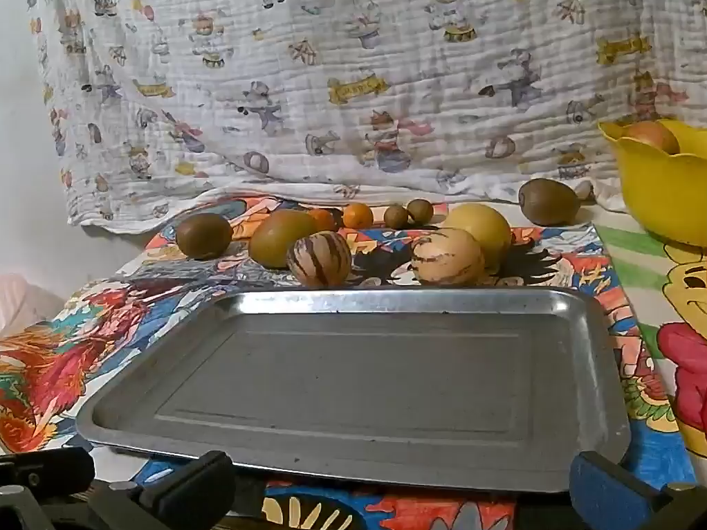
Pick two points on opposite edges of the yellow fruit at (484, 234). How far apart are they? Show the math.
Physical span ≈ 5.9 cm
Edges: (460, 205), (505, 258)
Span in the image = √((505 - 460)² + (258 - 205)²) = 70 px
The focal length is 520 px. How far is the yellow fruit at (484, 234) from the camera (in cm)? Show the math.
Distance = focal length × physical span / span in the image = 520 × 5.9 / 70 = 43.8 cm
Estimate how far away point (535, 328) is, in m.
0.340
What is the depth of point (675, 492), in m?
0.084
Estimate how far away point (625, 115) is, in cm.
52.1
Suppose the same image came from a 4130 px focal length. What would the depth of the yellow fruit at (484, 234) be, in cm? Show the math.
Distance = focal length × physical span / span in the image = 4130 × 5.9 / 70 = 348.1 cm
